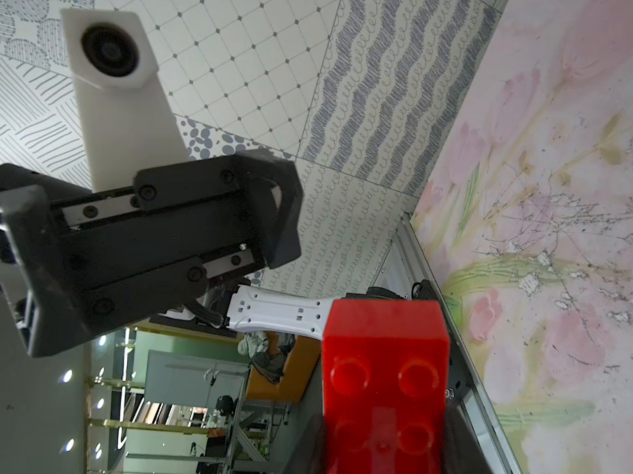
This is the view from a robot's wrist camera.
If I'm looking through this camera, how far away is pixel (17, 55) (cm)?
60.5 cm, roughly.
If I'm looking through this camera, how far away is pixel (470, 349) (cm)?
41.3 cm, roughly.
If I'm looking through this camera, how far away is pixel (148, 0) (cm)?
56.2 cm, roughly.
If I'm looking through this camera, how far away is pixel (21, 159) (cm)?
68.7 cm, roughly.
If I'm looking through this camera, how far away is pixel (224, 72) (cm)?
60.8 cm, roughly.
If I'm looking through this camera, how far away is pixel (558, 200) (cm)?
32.1 cm, roughly.
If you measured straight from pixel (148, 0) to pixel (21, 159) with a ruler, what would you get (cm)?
34.8 cm or so.
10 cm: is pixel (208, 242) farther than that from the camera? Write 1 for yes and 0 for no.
1
